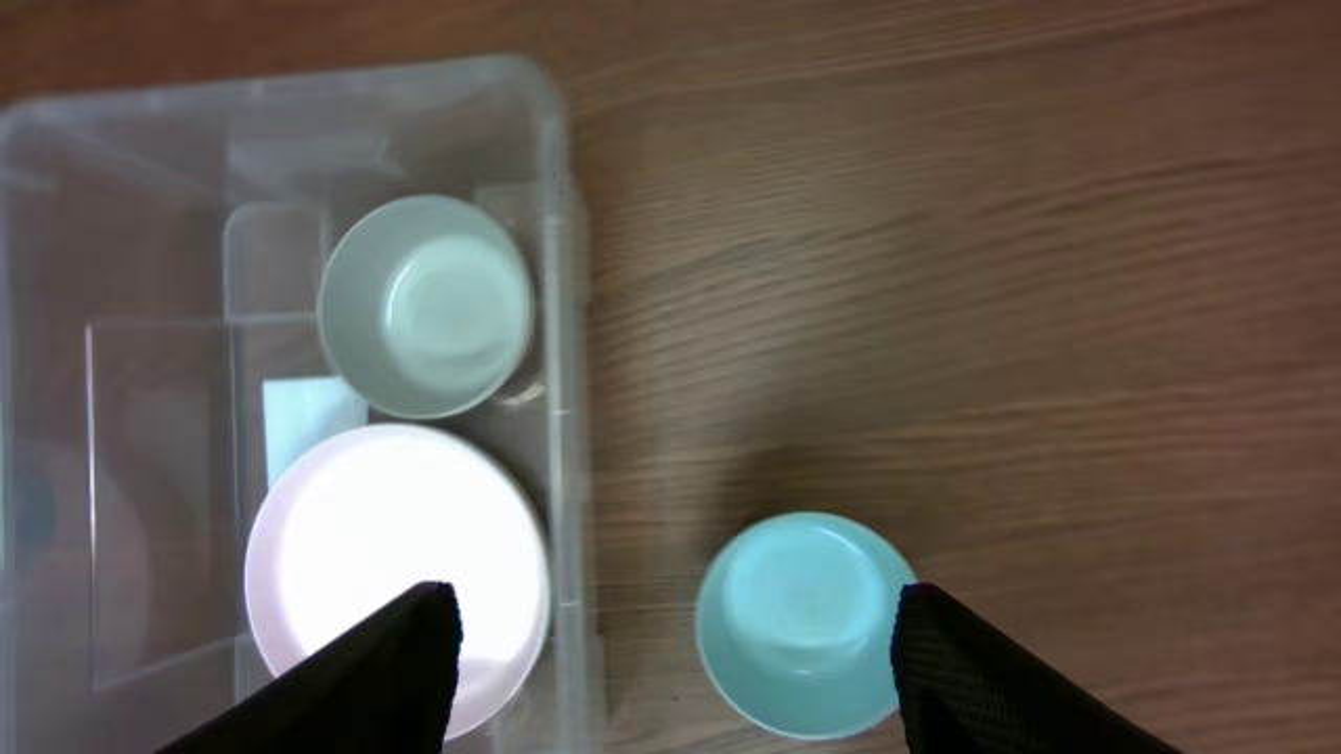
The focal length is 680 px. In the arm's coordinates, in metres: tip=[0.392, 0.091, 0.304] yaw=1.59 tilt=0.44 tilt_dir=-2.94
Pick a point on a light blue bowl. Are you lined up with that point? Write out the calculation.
Light blue bowl: at (807, 577)
Spot straight below the gripper: (710, 434)
Error right in the image ≈ 0.057 m
Error up in the image ≈ -0.082 m
Image right, in the arm's axes = (cos(yaw), sin(yaw)) = (cos(1.59), sin(1.59)) = (-0.019, 1.000)
Image up, in the arm's axes = (-sin(yaw), cos(yaw)) = (-1.000, -0.019)
Move = error right × image right + error up × image up = 0.057 × (-0.019, 1.000) + (-0.082) × (-1.000, -0.019) = (0.081, 0.059) m
Target = tip + move = (0.392, 0.091) + (0.081, 0.059) = (0.473, 0.150) m
Length of the move = √(0.081² + 0.059²) = 0.100 m
Lined up (within 0.02 m)? 0.100 ≥ 0.02, so no
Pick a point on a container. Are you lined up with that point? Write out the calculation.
Container: at (189, 191)
Spot straight below the gripper: (710, 434)
Error right in the image ≈ -0.314 m
Error up in the image ≈ 0.145 m
Image right, in the arm's axes = (cos(yaw), sin(yaw)) = (cos(1.59), sin(1.59)) = (-0.019, 1.000)
Image up, in the arm's axes = (-sin(yaw), cos(yaw)) = (-1.000, -0.019)
Move = error right × image right + error up × image up = -0.314 × (-0.019, 1.000) + 0.145 × (-1.000, -0.019) = (-0.139, -0.317) m
Target = tip + move = (0.392, 0.091) + (-0.139, -0.317) = (0.253, -0.226) m
Length of the move = √((-0.139)² + (-0.317)²) = 0.346 m
Lined up (within 0.02 m)? 0.346 ≥ 0.02, so no
